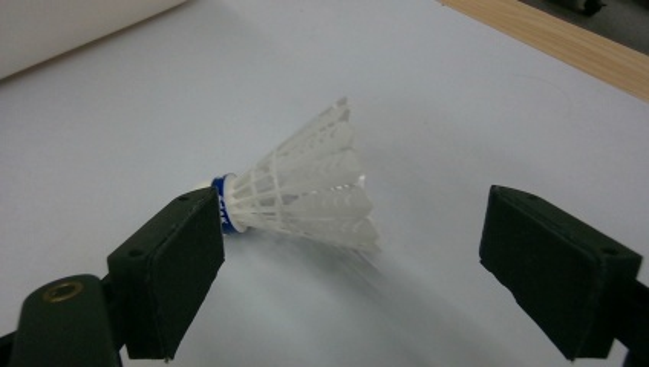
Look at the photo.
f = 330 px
Query: the depth at the shuttlecock?
Result: 0.121 m
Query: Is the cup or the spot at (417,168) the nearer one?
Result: no cup in view
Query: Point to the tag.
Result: tag not visible
